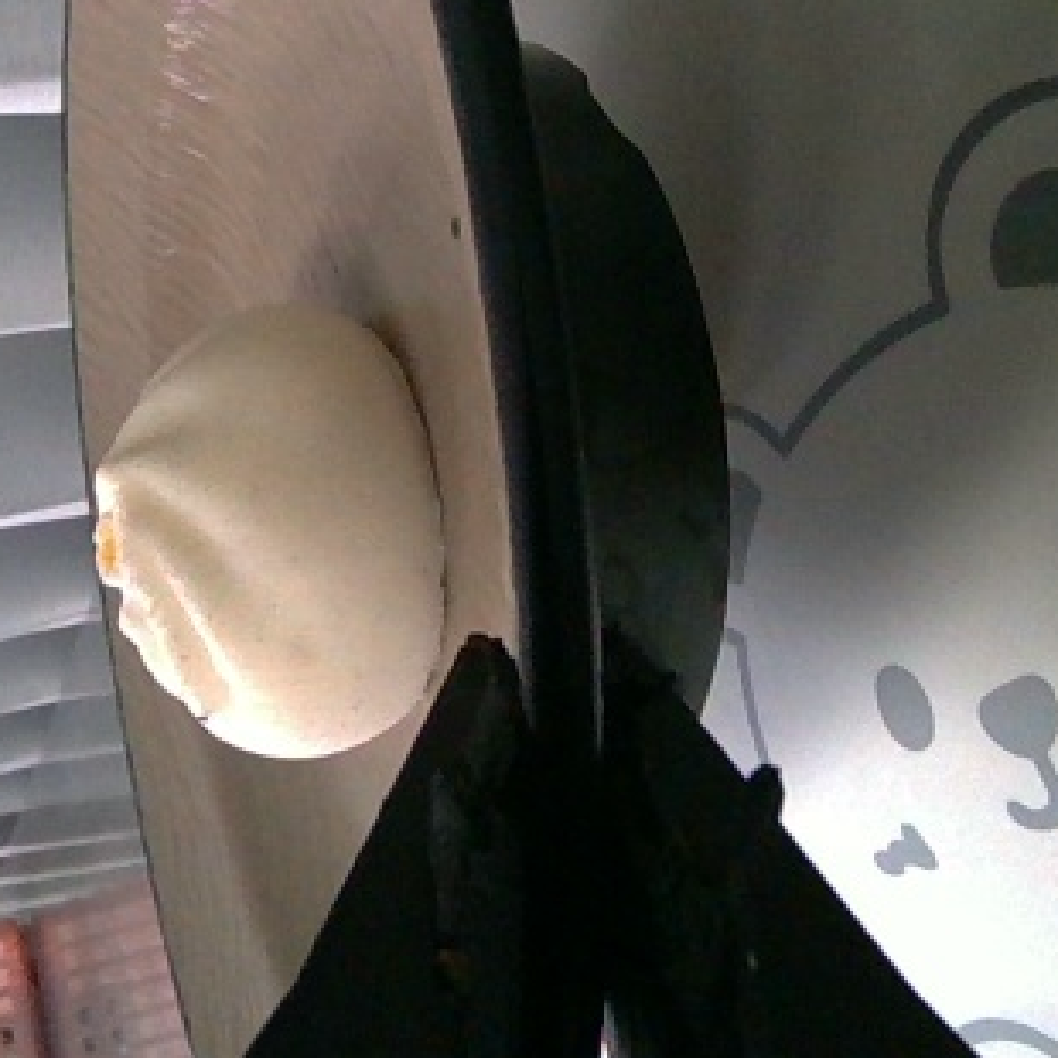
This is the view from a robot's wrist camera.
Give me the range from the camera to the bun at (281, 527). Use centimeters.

~15.6 centimeters

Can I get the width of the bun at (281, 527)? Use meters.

~0.042 meters

